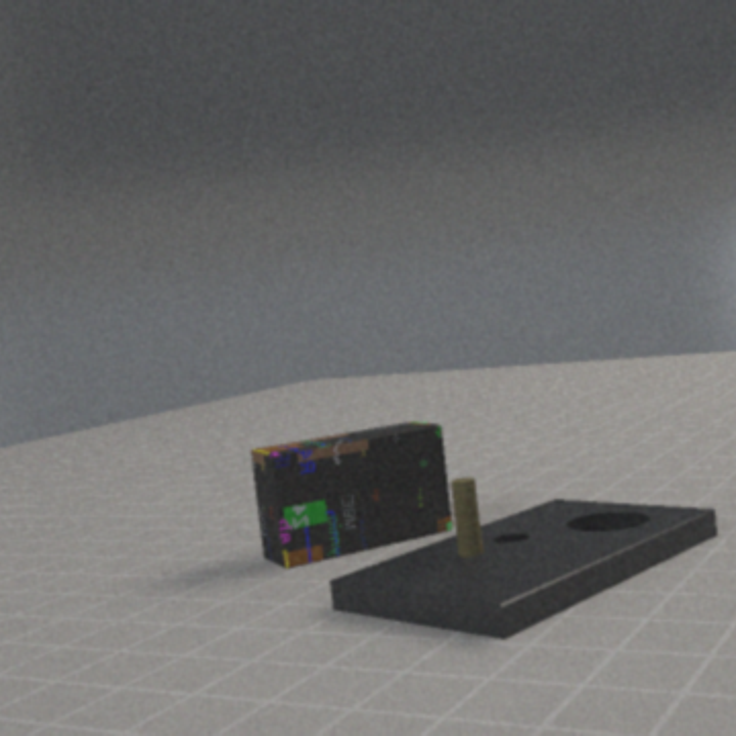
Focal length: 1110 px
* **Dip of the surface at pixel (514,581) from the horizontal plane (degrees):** 0 degrees
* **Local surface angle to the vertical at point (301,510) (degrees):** 0 degrees
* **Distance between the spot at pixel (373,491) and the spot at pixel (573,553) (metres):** 0.094 m
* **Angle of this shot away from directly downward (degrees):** 86 degrees
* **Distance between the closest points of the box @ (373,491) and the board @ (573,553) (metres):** 0.031 m
